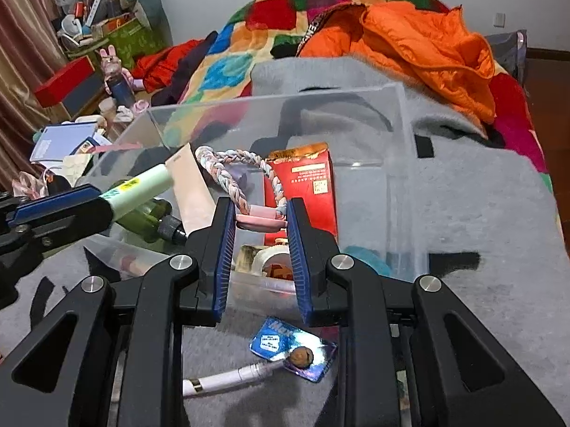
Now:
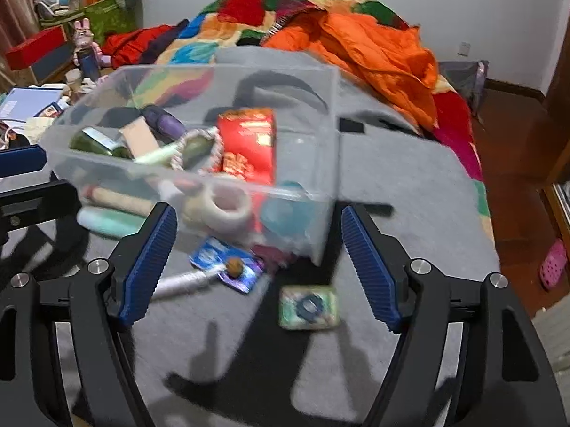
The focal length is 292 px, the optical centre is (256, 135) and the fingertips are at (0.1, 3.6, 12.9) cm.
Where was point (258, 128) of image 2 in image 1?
[312, 171]
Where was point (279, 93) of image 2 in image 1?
[329, 113]
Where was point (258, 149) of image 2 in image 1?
[315, 199]
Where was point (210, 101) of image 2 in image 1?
[253, 130]
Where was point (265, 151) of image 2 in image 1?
[324, 200]
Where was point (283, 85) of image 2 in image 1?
[333, 102]
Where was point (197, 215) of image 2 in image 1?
[250, 294]
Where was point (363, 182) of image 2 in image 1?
[443, 225]
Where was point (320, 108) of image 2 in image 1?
[381, 127]
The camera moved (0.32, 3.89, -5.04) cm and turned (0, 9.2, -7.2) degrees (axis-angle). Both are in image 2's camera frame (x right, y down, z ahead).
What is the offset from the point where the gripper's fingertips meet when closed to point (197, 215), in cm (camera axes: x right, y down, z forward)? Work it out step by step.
In image 1: (250, 294)
Lens distortion: too large to triangulate
Estimated depth ≈ 19.6 cm
Right of the camera ≈ -4.1 cm
Down from the camera ≈ 5.6 cm
From the fingertips = (right, down, depth) − fingertips = (-4.1, 5.6, 19.6) − (0.1, 3.6, 12.9) = (-4.2, 2.0, 6.7) cm
Would closing now pinch that exact spot? no
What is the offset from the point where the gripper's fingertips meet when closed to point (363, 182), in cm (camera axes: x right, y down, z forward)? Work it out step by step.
In image 1: (443, 225)
Lens distortion: too large to triangulate
Estimated depth ≈ 24.1 cm
Right of the camera ≈ 9.4 cm
Down from the camera ≈ 4.1 cm
From the fingertips = (right, down, depth) − fingertips = (9.4, 4.1, 24.1) − (0.1, 3.6, 12.9) = (9.3, 0.5, 11.2) cm
Would closing now pinch that exact spot? no
